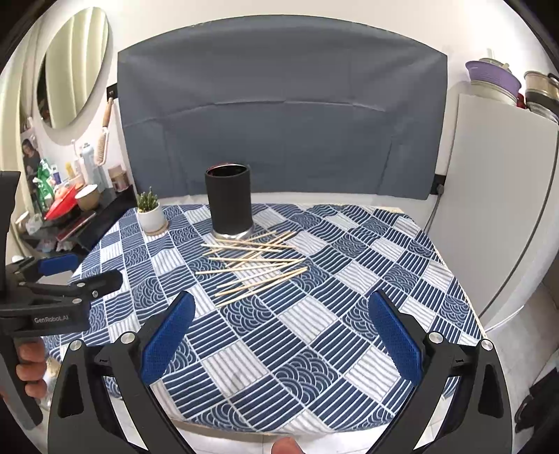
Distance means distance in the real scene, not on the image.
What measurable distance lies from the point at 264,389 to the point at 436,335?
10.17 inches

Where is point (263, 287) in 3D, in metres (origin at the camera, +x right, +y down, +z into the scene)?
(-0.028, 0.102, 0.390)

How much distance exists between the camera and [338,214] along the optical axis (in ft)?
2.005

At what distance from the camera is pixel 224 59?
1.518 feet

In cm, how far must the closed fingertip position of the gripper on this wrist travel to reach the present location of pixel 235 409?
21.9

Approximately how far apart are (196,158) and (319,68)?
1.578 feet

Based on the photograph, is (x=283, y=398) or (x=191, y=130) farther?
(x=191, y=130)

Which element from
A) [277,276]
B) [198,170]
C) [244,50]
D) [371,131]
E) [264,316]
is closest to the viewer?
[264,316]

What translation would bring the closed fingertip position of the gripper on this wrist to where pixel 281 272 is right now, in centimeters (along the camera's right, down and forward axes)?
(0.6, 4.4, 30.0)

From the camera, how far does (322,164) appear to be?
2.166ft

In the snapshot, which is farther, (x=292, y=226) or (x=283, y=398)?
(x=292, y=226)

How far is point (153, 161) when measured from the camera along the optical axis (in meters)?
0.640

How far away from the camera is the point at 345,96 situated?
1.732 feet

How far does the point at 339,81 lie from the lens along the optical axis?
1.652 ft

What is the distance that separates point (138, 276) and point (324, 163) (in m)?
0.617

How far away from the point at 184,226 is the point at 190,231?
0.039 meters

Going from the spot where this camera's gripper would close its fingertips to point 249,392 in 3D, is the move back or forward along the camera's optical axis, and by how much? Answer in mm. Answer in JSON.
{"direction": "forward", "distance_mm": 102}

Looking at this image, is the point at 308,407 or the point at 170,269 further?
the point at 170,269

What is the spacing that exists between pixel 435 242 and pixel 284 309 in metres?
0.787

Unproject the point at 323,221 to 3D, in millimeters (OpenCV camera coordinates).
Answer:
(125, -30, 582)

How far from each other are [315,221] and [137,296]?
477 millimetres

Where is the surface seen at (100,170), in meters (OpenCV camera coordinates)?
(-0.728, -0.255, 0.629)

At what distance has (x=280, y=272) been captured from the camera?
0.429 meters

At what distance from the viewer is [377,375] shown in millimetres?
241

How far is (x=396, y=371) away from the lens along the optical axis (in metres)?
0.240

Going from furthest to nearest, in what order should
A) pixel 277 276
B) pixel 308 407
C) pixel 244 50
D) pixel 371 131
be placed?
pixel 371 131 → pixel 244 50 → pixel 277 276 → pixel 308 407

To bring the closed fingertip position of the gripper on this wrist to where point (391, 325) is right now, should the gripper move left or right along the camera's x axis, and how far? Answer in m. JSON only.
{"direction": "right", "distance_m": 0.051}
